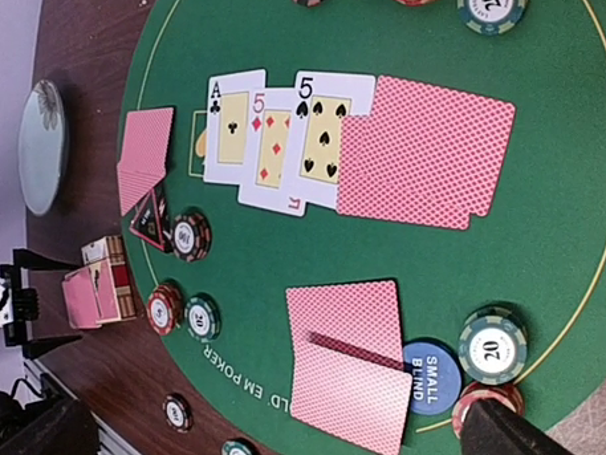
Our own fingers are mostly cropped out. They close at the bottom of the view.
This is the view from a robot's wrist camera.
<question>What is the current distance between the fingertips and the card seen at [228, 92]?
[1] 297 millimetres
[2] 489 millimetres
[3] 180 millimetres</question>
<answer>1</answer>
